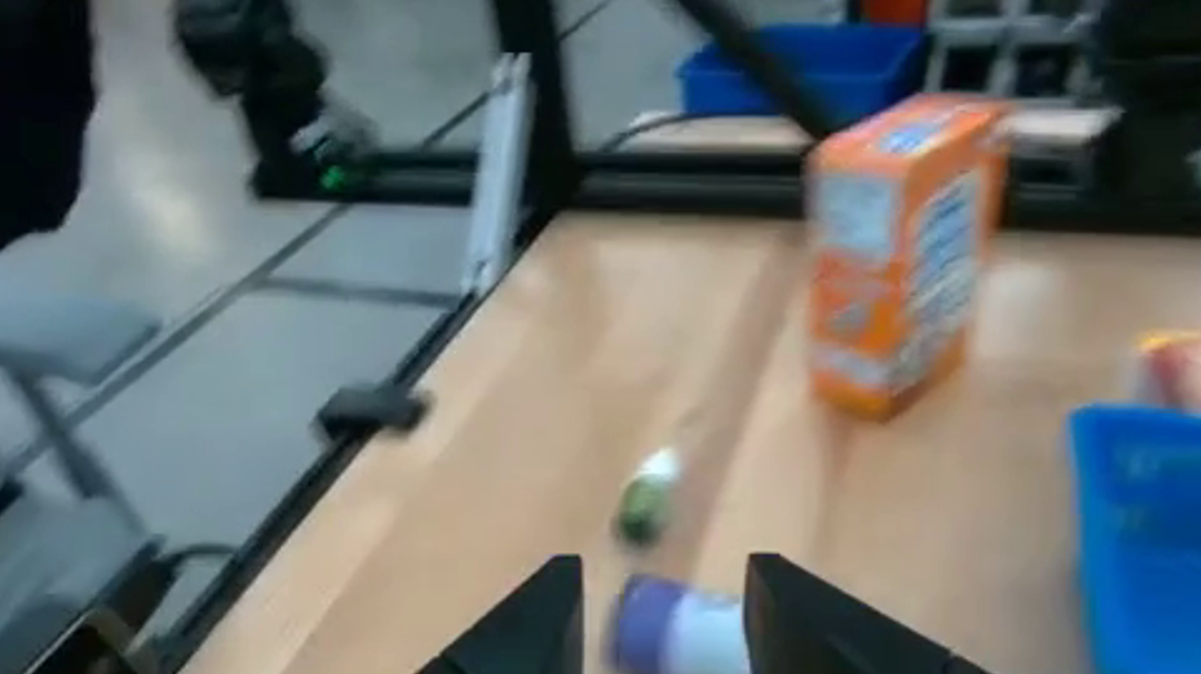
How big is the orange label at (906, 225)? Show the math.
Real span ≈ 12.4 cm
Edge pixels: (906, 101), (906, 399)
Span in pixels = 399 − 101 = 298 px
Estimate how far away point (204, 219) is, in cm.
285.2
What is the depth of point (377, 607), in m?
0.329
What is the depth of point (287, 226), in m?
2.799
